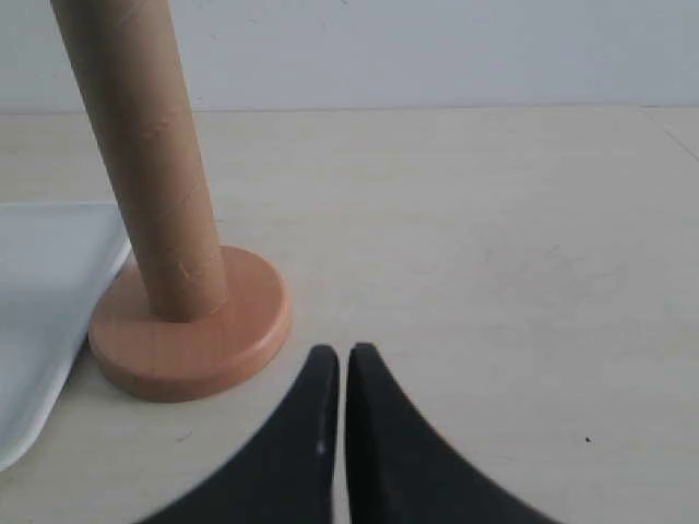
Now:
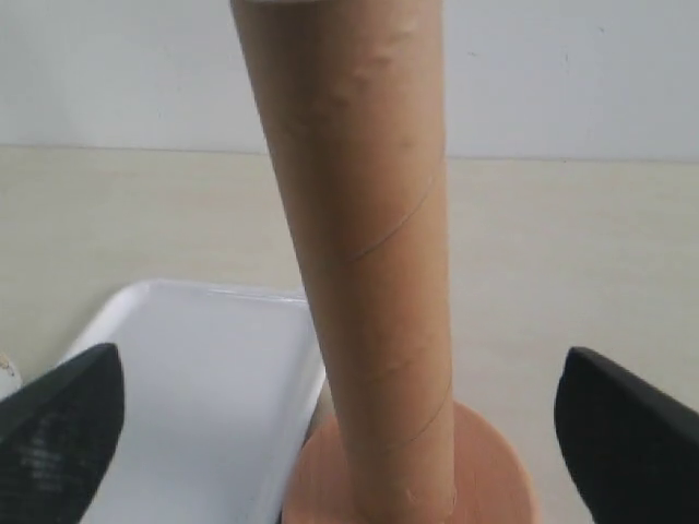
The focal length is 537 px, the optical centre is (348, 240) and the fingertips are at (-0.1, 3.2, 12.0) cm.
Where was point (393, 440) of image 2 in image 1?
[160, 212]
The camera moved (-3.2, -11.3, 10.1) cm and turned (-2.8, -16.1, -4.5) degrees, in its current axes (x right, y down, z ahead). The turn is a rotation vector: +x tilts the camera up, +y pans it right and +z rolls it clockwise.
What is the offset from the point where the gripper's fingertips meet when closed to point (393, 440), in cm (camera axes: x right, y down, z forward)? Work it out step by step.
Same point in image 1: (160, 212)
Lens distortion: small
Without the rotation = (160, 212) rotated by (2.8, 16.1, 4.5) degrees = (321, 180)
Shift in y = 180 - 440 = -260 px
Pixels from centre = 180 - 240 = -60 px
Depth = (focal length * move down - pixels from centre * move ahead) / shift = (537 * (-11.3) - (-60) * 10.1) / (-260) = (-6068.1 - (-606)) / (-260) = -5462.1 / (-260) = 21.0 cm
Right of the camera = (x - centre x) * depth / focal length = (393 - 348) * 21.0 / 537 = 1.8 cm
Down from the camera = (y - centre y) * depth / focal length = (440 - 240) * 21.0 / 537 = 7.8 cm
From the fingertips = (right, down, depth) - fingertips = (1.8, 7.8, 21.0) - (-0.1, 3.2, 12.0) = (1.9, 4.6, 9.0) cm
Between the fingers? no
